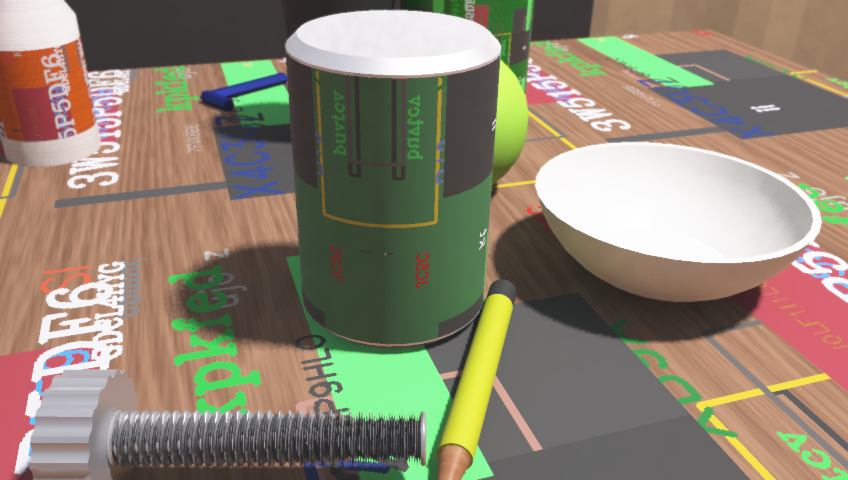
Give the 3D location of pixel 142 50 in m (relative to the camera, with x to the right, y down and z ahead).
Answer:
(-0.301, -0.202, 0.812)

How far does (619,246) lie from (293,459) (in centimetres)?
14.1

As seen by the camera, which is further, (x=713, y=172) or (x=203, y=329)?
(x=713, y=172)

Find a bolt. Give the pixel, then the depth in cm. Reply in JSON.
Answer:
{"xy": [115, 438], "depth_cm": 20.8}

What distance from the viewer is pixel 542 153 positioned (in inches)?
17.92

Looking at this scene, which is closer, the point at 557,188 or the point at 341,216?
the point at 341,216

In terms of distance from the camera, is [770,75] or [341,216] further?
[770,75]

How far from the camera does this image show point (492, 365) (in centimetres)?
26.3

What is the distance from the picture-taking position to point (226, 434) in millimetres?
210

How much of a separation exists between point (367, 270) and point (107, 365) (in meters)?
0.101

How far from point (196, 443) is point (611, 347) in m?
0.156

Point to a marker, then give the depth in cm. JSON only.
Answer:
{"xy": [475, 384], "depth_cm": 25.1}

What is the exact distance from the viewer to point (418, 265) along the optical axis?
26.4 cm

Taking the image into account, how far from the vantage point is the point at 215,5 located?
2.669ft

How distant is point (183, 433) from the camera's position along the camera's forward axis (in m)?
0.210

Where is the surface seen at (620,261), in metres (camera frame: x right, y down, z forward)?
(0.074, 0.008, 0.286)

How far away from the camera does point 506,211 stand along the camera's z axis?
0.387 metres

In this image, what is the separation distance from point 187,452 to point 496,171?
215 millimetres

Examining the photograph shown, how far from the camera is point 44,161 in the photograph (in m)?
0.423
